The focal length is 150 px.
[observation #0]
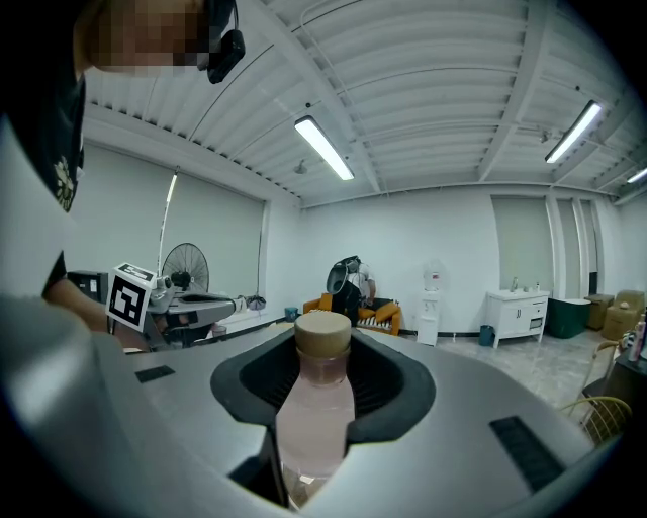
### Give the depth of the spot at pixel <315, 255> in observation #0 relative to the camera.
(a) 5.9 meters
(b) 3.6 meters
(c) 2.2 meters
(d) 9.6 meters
b

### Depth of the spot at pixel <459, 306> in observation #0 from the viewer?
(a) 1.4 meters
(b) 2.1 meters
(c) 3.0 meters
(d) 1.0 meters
b

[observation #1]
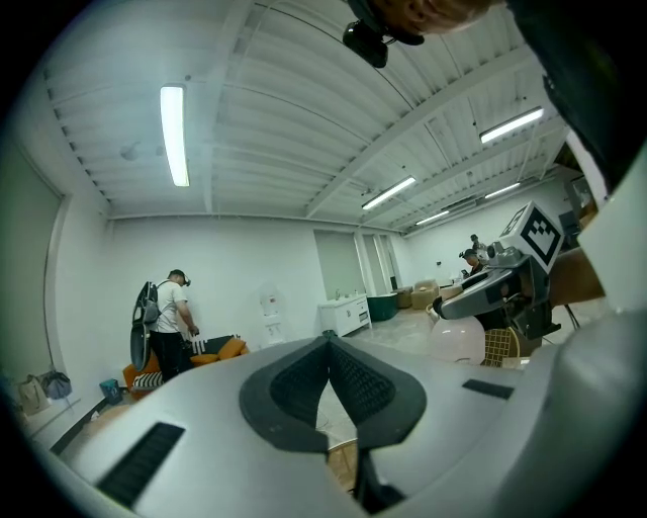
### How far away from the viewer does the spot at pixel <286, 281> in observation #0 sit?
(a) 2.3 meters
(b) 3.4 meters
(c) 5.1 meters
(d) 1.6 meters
b

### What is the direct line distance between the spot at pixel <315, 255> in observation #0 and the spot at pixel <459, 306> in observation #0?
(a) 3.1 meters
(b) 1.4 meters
a

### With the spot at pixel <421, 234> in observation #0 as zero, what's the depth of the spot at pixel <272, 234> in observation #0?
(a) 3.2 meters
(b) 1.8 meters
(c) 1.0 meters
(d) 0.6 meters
d

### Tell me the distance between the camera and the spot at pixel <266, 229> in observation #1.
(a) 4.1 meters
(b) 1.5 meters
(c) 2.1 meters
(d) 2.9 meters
d

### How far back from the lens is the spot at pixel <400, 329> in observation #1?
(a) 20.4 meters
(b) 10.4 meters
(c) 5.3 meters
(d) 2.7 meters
d

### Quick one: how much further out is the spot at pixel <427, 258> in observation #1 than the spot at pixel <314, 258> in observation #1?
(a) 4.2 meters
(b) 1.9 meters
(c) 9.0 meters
b

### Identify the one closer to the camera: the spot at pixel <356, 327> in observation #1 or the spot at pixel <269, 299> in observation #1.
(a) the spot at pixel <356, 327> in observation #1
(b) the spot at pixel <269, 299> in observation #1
b

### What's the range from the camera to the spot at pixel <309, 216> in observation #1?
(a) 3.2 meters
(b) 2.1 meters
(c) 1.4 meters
a

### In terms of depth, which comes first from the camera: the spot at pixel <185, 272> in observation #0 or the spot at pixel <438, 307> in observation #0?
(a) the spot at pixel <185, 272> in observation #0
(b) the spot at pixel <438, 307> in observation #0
a

